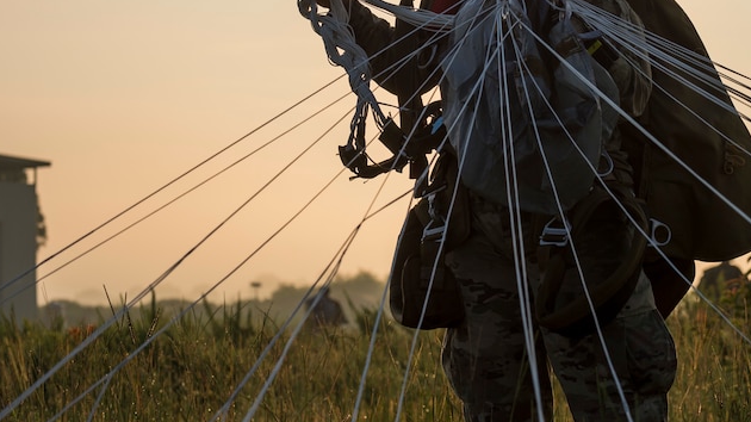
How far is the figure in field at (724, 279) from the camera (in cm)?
743.0
